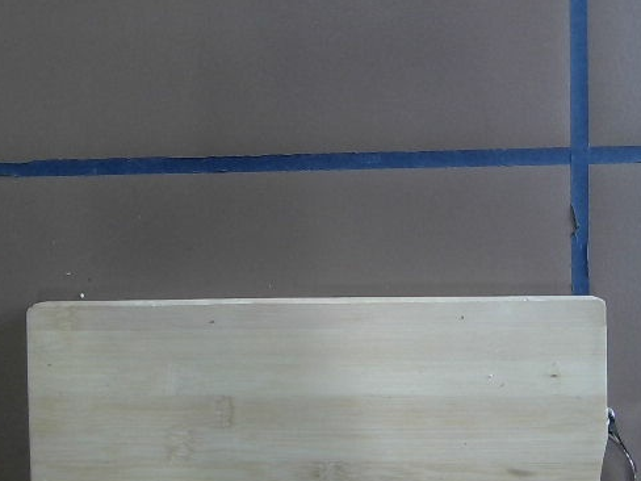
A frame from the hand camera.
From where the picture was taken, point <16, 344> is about 37.6 cm away.
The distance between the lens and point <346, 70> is 35.8 cm.
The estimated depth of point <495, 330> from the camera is 34.3 cm.
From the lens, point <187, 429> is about 35.6 cm away.
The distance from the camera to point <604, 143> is 34.9 cm.
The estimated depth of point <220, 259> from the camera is 36.6 cm.
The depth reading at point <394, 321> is 34.7 cm.
